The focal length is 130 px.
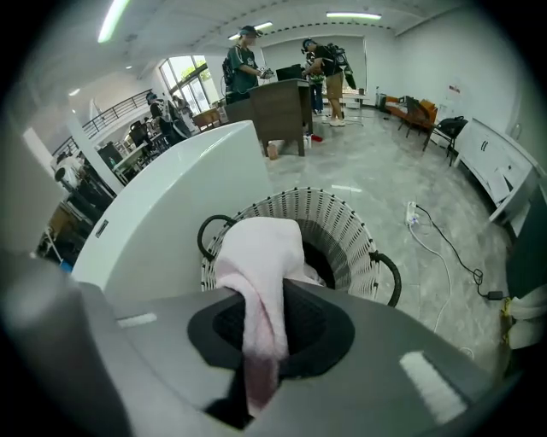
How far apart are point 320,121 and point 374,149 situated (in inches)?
63.58

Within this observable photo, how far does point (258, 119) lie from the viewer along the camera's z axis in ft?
3.970

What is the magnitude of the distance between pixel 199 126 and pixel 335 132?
370.3cm

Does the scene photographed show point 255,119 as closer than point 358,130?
Yes

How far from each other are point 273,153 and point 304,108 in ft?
3.025

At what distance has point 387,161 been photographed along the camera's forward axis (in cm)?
115.0

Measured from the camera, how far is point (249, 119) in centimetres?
122.3

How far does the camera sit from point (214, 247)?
12.75 inches

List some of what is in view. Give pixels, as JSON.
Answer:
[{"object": "basket", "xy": [346, 224]}, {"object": "cloth", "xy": [256, 256]}]

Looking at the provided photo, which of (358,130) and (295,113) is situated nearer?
(295,113)

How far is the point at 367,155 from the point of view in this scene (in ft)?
4.208

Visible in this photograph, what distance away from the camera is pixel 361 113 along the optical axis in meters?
2.651

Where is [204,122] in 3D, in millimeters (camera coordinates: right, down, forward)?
(-2036, -2764, 3024)

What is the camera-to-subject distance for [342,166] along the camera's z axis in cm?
121.6

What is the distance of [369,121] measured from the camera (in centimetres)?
214.3

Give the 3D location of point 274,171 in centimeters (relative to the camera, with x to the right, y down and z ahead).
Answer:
(0.6, -48.2, 135.0)

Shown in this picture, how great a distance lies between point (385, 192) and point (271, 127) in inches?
50.84

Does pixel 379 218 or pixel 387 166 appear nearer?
pixel 379 218
